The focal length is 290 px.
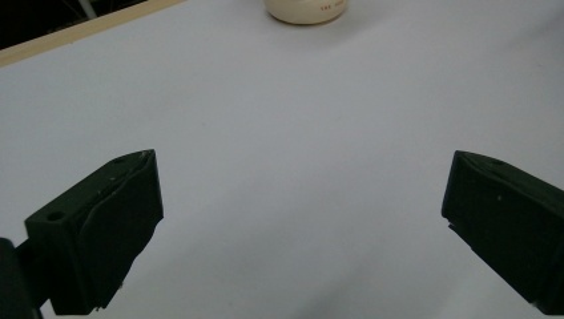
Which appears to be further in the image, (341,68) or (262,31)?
(262,31)

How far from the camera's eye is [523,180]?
7.2 cm

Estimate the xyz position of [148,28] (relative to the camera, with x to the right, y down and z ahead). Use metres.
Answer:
(-0.161, -0.158, 0.345)

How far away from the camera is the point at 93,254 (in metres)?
0.063

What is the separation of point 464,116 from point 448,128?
0.071ft

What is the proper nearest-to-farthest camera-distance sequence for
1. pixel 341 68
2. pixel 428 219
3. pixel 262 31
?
pixel 428 219 → pixel 341 68 → pixel 262 31

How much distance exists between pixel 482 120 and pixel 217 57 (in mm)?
249

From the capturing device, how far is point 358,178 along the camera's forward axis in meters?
0.198

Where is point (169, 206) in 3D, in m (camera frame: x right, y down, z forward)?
(-0.074, 0.031, 0.190)

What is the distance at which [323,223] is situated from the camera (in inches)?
7.02

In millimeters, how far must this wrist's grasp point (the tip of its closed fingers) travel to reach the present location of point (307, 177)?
88

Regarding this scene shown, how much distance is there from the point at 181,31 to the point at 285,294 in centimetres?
31.2

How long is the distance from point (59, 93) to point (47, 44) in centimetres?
11.2

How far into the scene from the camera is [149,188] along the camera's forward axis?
0.278ft

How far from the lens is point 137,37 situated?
1.090ft

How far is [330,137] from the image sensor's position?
0.223 meters

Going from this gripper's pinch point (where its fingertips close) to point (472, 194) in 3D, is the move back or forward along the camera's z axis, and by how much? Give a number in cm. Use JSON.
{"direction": "back", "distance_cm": 3.4}

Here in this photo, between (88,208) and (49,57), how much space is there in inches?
13.73

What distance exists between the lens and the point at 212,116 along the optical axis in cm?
24.3

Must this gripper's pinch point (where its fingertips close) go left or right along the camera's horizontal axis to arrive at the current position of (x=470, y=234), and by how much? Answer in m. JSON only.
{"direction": "right", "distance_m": 0.044}

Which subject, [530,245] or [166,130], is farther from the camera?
[166,130]

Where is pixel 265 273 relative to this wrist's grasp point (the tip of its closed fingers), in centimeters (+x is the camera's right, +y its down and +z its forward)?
(-1.9, 5.6, 4.8)

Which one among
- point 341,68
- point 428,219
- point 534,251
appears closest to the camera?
point 534,251

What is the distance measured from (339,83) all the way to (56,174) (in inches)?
9.41

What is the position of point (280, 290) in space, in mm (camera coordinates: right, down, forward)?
(-1, 71, 155)

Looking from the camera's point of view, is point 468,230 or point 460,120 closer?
point 468,230

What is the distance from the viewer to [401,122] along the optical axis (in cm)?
23.0
